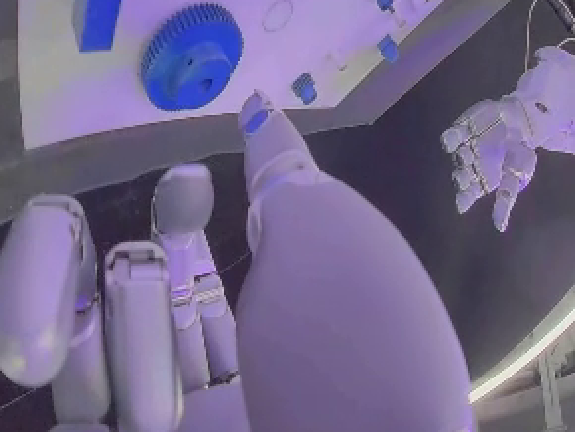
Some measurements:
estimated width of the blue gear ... 0.058 m
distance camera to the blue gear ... 0.122 m
